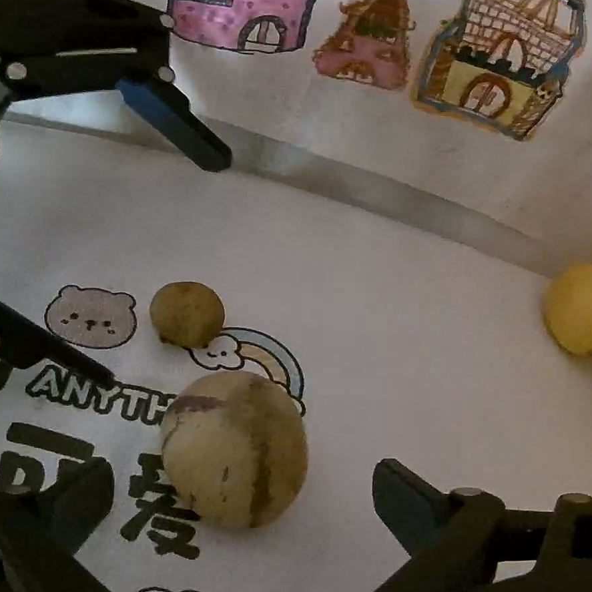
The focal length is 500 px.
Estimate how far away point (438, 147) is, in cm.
25.2
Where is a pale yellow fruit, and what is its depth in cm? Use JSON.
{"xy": [585, 308], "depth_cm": 24.5}
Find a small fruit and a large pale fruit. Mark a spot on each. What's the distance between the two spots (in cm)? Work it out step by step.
Small fruit: at (186, 313), depth: about 19.2 cm
Large pale fruit: at (235, 452), depth: about 14.0 cm
Difference across the image: about 4.7 cm
Depth difference = 19.2 - 14.0 = 5.2 cm
Distance = sqrt(difference across the image^2 + depth difference^2) = sqrt(4.7^2 + 5.2^2) = 7.0 cm
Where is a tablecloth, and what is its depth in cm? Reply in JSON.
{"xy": [405, 355], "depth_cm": 23.3}
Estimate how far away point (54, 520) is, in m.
0.095
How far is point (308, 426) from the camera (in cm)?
19.8
